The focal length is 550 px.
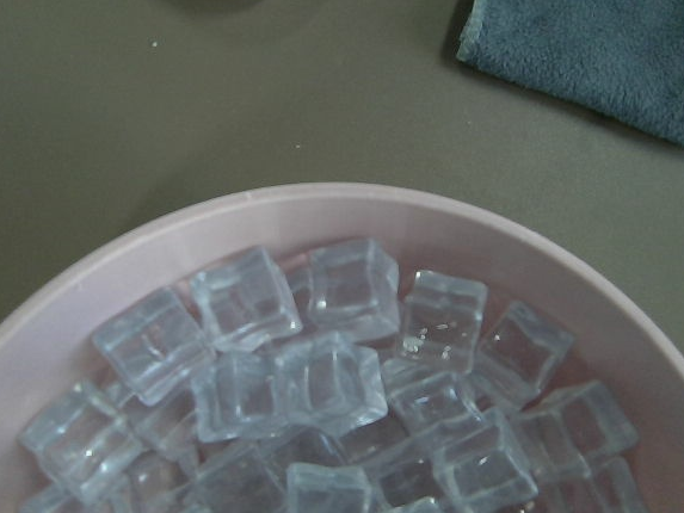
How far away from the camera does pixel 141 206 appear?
224mm

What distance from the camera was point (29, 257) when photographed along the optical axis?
21.7cm

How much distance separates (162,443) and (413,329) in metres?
0.079

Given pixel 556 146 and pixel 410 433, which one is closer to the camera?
pixel 410 433

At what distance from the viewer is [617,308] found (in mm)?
134

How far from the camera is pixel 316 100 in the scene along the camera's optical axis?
0.781 ft

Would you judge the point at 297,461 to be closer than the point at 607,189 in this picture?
Yes

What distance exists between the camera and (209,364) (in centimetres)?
15.7

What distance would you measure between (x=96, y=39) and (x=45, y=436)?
16.6 cm

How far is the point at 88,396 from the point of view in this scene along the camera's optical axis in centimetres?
15.5

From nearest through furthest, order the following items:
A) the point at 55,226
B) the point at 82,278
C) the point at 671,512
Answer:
the point at 82,278 < the point at 671,512 < the point at 55,226

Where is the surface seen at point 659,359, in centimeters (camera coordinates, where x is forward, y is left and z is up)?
(13.4, -7.7, -2.5)

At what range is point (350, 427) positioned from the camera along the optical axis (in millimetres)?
164

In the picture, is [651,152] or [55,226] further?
[651,152]

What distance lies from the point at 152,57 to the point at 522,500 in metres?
0.216

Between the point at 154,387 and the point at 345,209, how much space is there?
0.075m

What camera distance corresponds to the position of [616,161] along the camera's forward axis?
9.72 inches

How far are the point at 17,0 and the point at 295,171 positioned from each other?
139 millimetres

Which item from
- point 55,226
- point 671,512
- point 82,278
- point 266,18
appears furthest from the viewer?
point 266,18

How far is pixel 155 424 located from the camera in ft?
0.518

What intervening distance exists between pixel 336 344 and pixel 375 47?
147mm

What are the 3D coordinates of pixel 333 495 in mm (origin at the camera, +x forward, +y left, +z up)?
(162, 2, -70)

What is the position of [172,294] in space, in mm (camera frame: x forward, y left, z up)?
(155, 48, -11)
